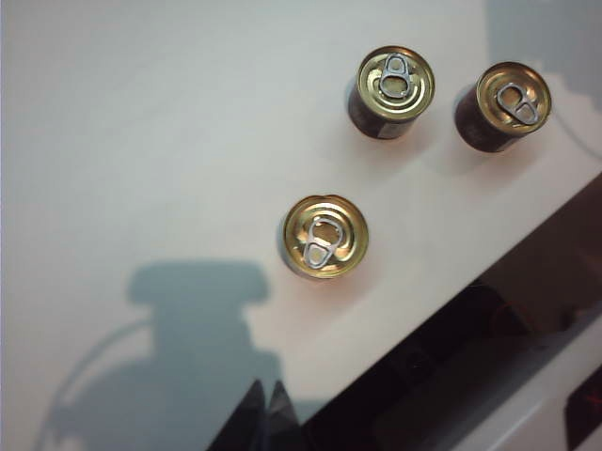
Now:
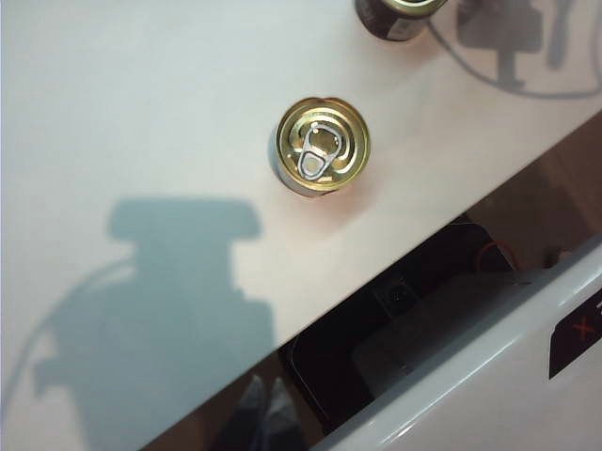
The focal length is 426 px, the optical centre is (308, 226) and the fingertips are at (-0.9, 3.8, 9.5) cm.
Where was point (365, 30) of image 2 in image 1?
[358, 130]
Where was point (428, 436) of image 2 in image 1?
out of view
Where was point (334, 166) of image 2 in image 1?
[336, 255]
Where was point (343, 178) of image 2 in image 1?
[346, 265]
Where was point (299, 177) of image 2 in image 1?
[305, 266]
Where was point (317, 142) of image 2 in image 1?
[320, 234]
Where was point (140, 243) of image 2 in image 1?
[157, 308]
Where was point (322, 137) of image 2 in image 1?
[324, 229]
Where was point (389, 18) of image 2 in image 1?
[378, 123]
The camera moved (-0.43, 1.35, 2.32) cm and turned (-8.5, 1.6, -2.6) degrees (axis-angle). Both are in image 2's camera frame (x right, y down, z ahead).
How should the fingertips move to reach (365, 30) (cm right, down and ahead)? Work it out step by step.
Match in image 1: (358, 130)
Lens distortion: small
Corrected for the turn = (358, 130) rotated by (8.5, -1.6, 2.6) degrees = (354, 63)
Shift in y = 63 - 30 = 33 px
Pixels from centre = 63 - 226 = -163 px
Depth = (focal length * move down - pixels from centre * move ahead) / shift = (426 * 1.35 - (-163) * 2.32) / 33 = (575.1 - (-378.16)) / 33 = 953.26 / 33 = 28.9 cm
Right of the camera = (x - centre x) * depth / focal length = (365 - 308) * 28.9 / 426 = 3.9 cm
Down from the camera = (y - centre y) * depth / focal length = (30 - 226) * 28.9 / 426 = -13.3 cm
Offset = (right, down, depth) - fingertips = (3.9, -13.3, 28.9) - (-0.9, 3.8, 9.5) = (4.8, -17.1, 19.4) cm
Between the fingers? no
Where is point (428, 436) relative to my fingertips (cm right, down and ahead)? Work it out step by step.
Match in image 1: out of view, so can't triangulate
Estimated depth ~ 27.9 cm
Right of the camera = (x - centre x) * depth / focal length = (428 - 308) * 27.9 / 426 = 7.9 cm
Down from the camera = (y - centre y) * depth / focal length = (436 - 226) * 27.9 / 426 = 13.8 cm
Offset = (right, down, depth) - fingertips = (7.9, 13.8, 27.9) - (-0.9, 3.8, 9.5) = (8.8, 10.0, 18.4) cm
Between the fingers? no
